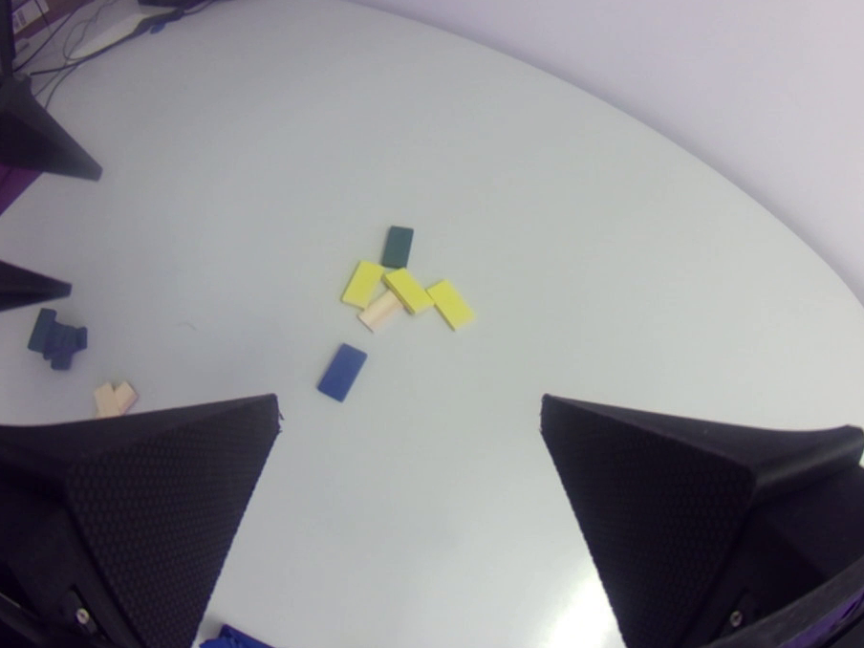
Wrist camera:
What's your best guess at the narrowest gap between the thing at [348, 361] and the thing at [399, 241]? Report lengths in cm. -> Approx. 7.8 centimeters.
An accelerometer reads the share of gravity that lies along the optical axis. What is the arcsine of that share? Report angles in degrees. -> Approx. 64°.
